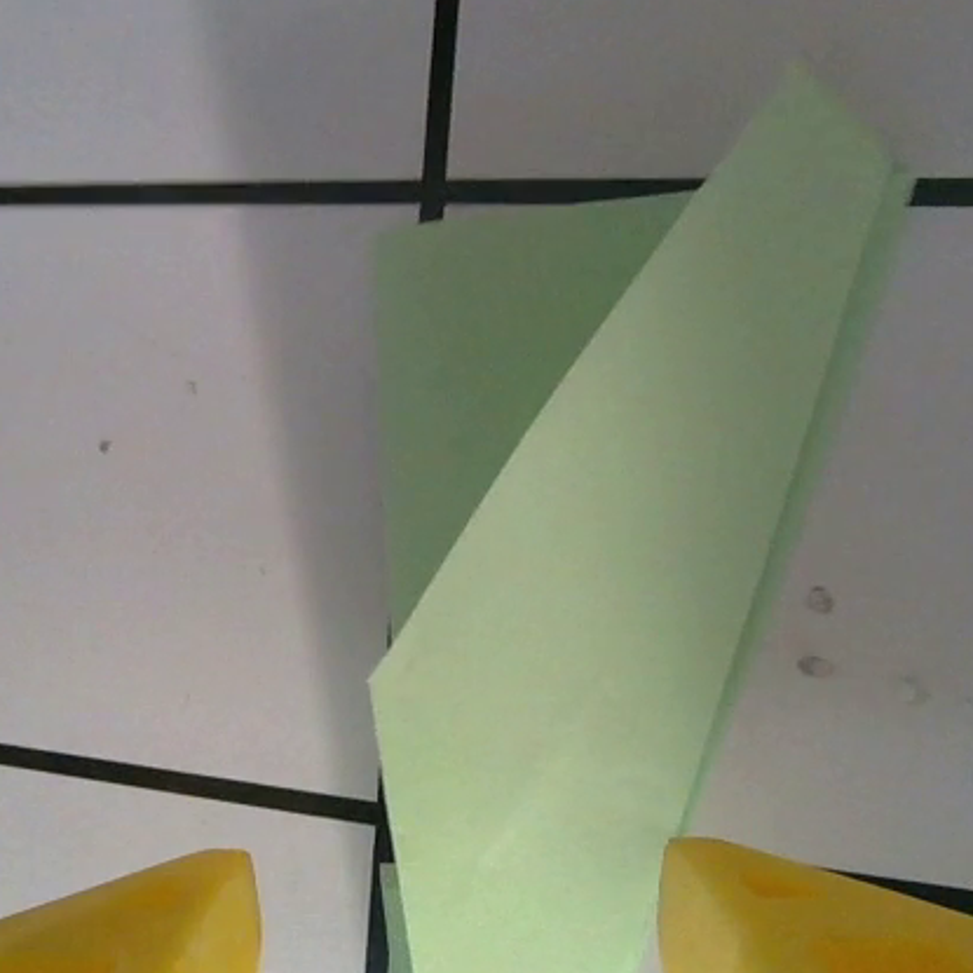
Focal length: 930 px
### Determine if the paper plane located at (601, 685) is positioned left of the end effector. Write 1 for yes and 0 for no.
0

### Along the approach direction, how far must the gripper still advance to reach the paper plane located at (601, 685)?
3.9 centimeters

